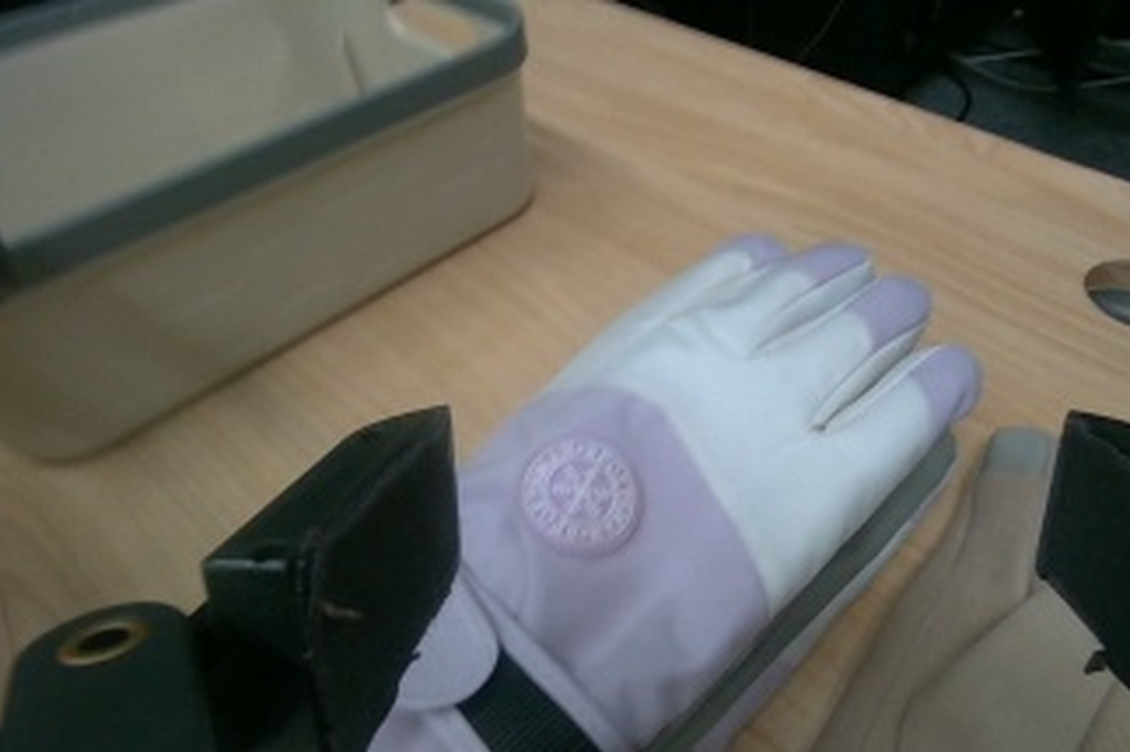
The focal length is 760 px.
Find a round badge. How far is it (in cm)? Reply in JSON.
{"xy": [578, 487], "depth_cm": 17.9}
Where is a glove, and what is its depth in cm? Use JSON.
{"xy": [676, 480], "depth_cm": 18.3}
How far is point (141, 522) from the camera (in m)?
0.27
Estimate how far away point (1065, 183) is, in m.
0.39
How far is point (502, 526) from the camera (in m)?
0.17
